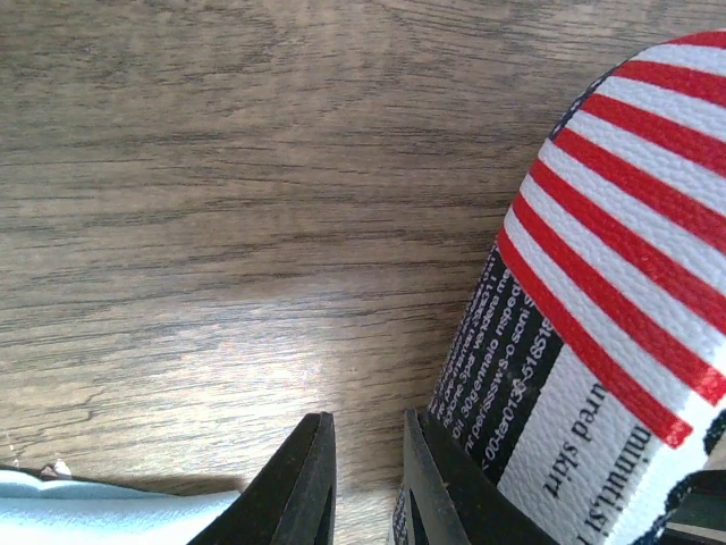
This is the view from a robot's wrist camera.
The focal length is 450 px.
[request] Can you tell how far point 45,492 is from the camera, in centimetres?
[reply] 12.2 centimetres
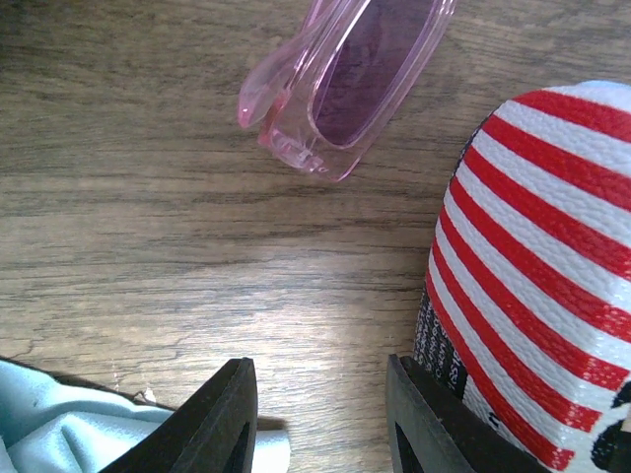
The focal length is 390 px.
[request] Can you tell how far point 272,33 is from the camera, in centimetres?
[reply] 11.0 centimetres
